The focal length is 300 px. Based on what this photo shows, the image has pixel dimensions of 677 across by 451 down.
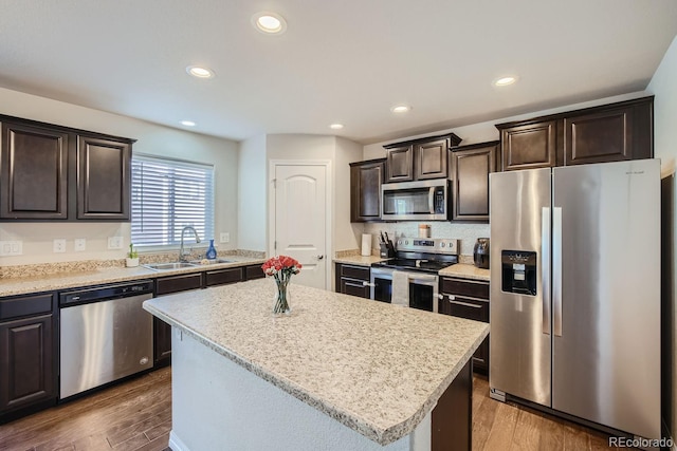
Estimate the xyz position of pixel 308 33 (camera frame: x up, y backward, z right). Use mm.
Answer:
(1118, -1744, -175)

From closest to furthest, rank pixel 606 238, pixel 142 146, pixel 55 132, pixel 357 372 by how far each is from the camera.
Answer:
pixel 357 372 → pixel 606 238 → pixel 55 132 → pixel 142 146

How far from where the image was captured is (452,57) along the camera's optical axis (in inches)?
78.4

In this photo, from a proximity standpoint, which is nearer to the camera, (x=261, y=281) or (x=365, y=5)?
(x=365, y=5)

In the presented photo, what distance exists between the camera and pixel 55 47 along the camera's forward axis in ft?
6.14

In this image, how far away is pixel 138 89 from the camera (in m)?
2.47

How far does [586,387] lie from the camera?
6.73 feet

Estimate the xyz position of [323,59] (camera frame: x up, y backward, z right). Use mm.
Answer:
(1124, -2031, -104)

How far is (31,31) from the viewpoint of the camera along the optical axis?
1.72 m

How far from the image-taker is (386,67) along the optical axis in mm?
2125

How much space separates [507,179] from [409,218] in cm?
129

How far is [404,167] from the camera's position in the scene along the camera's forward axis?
358 cm

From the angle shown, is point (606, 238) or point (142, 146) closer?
point (606, 238)

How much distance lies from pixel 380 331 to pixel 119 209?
2.80 meters

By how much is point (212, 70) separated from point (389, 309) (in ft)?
6.76

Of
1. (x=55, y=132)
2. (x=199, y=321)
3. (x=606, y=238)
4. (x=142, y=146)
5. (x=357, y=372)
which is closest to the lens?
(x=357, y=372)

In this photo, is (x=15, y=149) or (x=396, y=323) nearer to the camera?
(x=396, y=323)

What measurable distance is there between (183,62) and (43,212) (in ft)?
5.68

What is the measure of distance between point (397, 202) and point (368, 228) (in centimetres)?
76

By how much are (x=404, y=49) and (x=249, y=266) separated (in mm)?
2767

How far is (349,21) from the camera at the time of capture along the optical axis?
164 centimetres

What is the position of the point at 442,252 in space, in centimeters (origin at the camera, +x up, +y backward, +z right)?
(-32, -354, 123)

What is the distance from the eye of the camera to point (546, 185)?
2.20m
